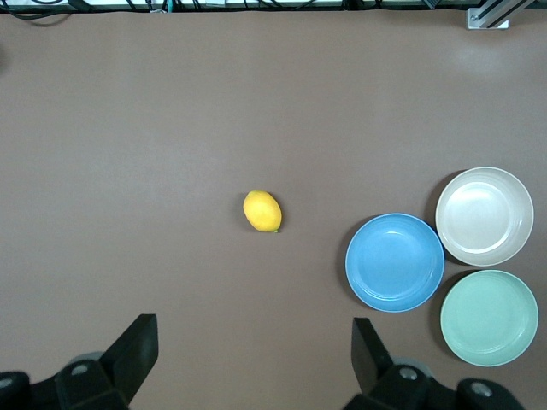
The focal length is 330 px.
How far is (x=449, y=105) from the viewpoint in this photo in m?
0.67

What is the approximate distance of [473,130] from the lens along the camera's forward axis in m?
0.67

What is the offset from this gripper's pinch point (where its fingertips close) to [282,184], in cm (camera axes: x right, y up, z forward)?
(2.3, 11.2, 50.2)

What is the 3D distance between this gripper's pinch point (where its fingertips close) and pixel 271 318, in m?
0.54

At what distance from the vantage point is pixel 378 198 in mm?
670

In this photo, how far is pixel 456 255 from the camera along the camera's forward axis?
66.0cm

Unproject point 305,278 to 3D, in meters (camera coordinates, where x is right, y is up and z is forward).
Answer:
(0.060, -0.143, 0.674)

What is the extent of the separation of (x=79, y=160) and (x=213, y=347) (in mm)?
464

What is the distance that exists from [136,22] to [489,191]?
2.571 feet

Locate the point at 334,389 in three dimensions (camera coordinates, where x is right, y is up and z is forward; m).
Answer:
(0.121, -0.377, 0.683)

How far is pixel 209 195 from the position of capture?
0.66 m

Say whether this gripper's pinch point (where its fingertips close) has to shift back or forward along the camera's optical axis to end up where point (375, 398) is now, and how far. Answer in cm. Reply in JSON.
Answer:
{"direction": "back", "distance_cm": 7.4}

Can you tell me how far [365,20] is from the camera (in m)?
0.66

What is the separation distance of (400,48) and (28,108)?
75.2 cm

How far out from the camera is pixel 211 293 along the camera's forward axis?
672mm

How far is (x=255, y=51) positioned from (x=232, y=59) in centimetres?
5.0

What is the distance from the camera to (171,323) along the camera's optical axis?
67.3 centimetres

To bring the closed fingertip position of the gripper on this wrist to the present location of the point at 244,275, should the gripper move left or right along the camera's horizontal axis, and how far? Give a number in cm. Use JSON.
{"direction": "left", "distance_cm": 5.5}

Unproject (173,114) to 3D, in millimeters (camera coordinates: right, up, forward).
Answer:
(-205, 188, 657)

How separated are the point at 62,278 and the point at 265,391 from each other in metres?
0.47

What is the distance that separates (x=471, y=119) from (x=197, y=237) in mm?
604

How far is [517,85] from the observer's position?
66.6 centimetres
